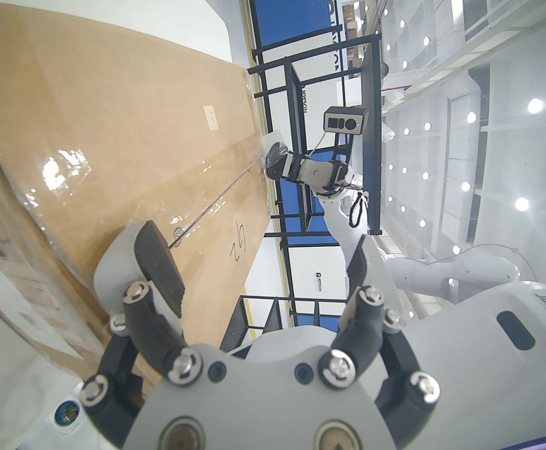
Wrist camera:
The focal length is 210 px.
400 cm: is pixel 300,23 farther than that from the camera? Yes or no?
no
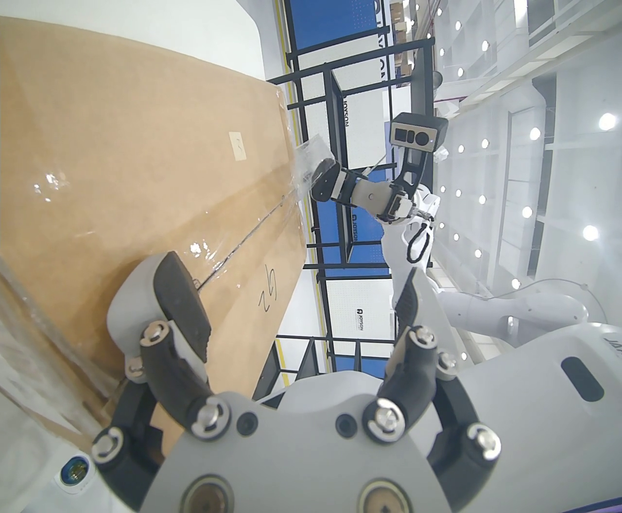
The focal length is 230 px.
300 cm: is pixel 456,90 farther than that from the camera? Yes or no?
yes
